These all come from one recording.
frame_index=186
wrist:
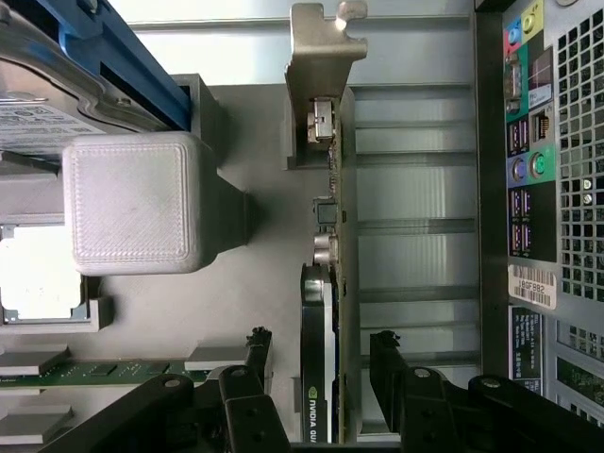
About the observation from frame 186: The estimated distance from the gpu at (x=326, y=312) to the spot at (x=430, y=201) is 12 cm.
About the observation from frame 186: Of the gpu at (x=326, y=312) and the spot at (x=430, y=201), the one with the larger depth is the spot at (x=430, y=201).
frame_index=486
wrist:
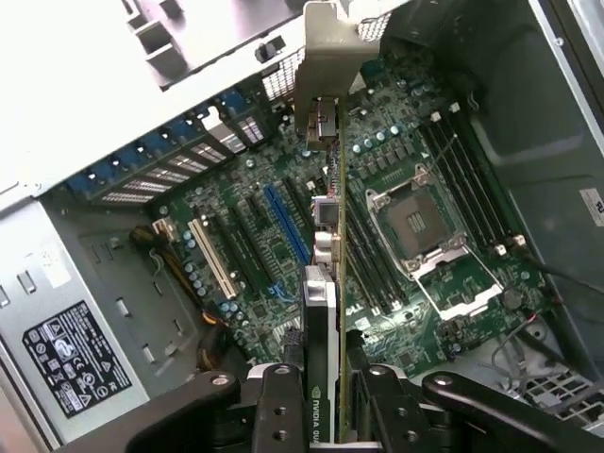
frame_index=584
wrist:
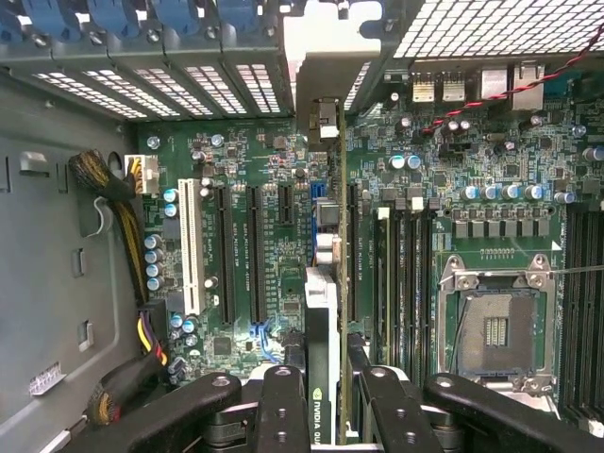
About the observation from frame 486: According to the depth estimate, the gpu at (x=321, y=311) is 13 cm from the camera.
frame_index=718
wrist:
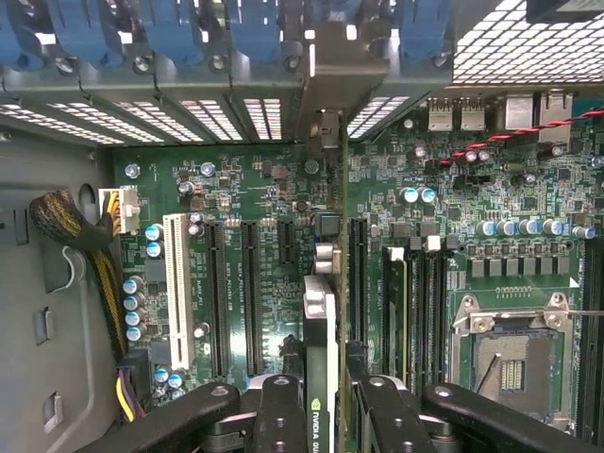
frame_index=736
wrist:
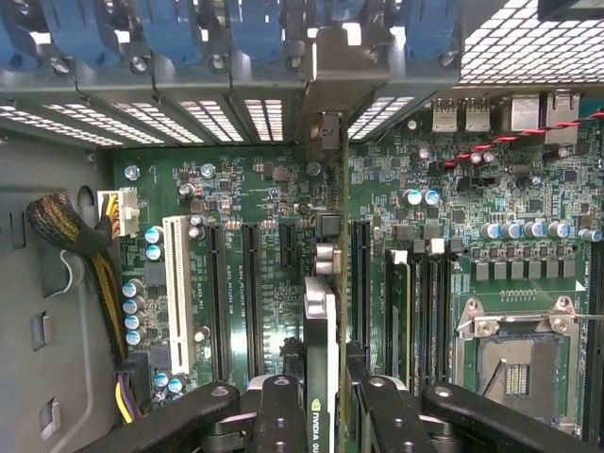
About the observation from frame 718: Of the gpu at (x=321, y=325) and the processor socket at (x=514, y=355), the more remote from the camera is the processor socket.
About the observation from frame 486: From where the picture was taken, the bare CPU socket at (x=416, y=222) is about 38 cm away.
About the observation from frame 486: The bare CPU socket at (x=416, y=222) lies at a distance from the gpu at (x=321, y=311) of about 27 cm.
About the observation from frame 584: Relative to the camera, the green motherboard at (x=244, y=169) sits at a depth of 24 cm.
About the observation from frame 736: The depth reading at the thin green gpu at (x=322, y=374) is 13 cm.
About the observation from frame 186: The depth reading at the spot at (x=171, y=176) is 7 cm.
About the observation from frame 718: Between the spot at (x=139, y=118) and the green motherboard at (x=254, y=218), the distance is 9 cm.
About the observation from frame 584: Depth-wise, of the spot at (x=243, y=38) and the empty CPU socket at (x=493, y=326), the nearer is the spot at (x=243, y=38).
